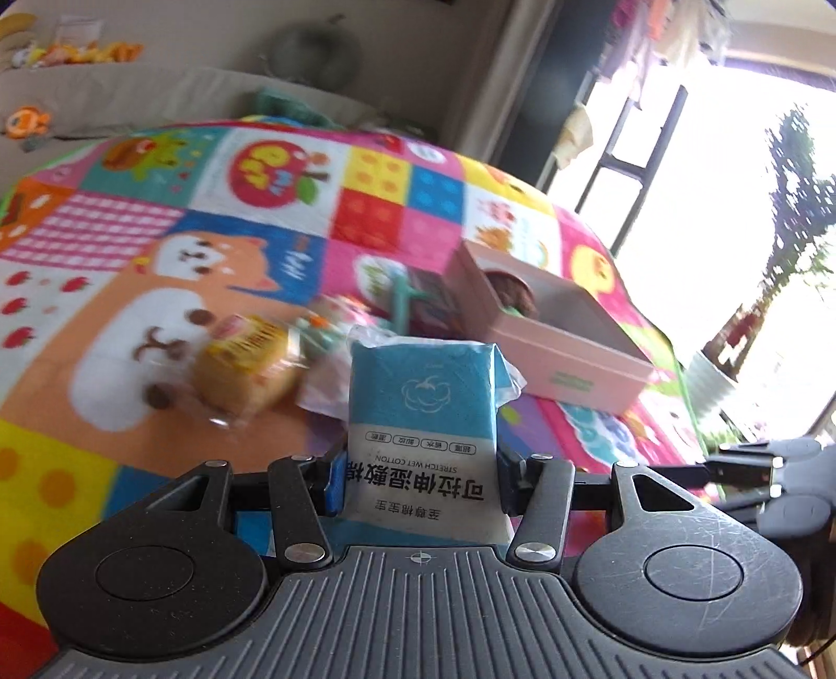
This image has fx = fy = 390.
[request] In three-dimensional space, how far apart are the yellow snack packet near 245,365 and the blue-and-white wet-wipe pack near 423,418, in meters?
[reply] ~0.118 m
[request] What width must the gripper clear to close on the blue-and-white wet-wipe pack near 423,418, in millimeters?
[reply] ~47 mm
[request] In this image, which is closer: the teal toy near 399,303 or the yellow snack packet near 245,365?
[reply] the yellow snack packet
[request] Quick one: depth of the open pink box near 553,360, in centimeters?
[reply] ~32.4 cm
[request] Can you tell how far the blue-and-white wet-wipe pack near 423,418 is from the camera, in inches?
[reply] ~4.9 in
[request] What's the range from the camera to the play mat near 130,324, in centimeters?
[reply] ~22.3 cm
